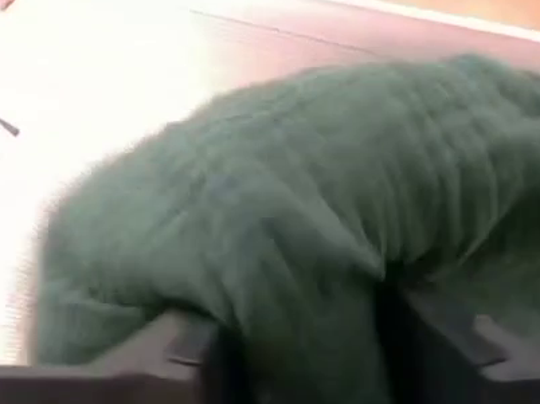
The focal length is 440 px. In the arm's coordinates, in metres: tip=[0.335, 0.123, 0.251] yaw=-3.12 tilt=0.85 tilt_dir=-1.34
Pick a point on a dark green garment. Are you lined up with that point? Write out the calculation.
Dark green garment: at (308, 322)
Spot straight below the gripper: (317, 280)
Offset right in the picture ~ 0.002 m
Offset up in the picture ~ -0.016 m
Picture right, in the arm's axes = (cos(yaw), sin(yaw)) = (cos(-3.12), sin(-3.12)) = (-1.000, -0.022)
Picture up, in the arm's axes = (-sin(yaw), cos(yaw)) = (0.022, -1.000)
Move = offset right * picture right + offset up * picture up = 0.002 * (-1.000, -0.022) + (-0.016) * (0.022, -1.000) = (-0.002, 0.016) m
Goal = tip + move = (0.335, 0.123) + (-0.002, 0.016) = (0.333, 0.139) m
Length of the move = sqrt((-0.002)**2 + 0.016**2) = 0.016 m
Lined up (within 0.02 m)? 0.016 < 0.02, so yes
